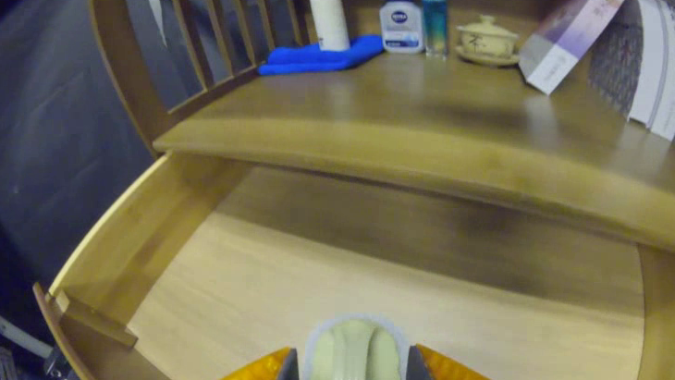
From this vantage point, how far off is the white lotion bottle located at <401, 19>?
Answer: Its depth is about 355mm.
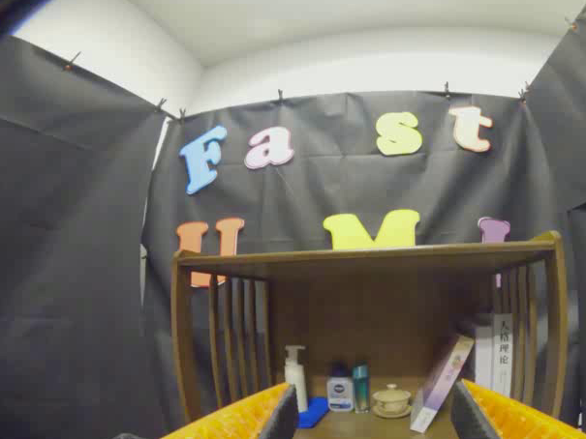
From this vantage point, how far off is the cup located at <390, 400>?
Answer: Its depth is about 511mm.
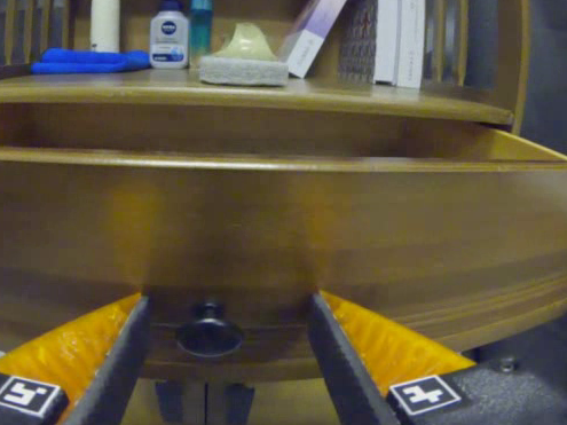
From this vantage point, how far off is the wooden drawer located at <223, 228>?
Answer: Its depth is about 133mm.
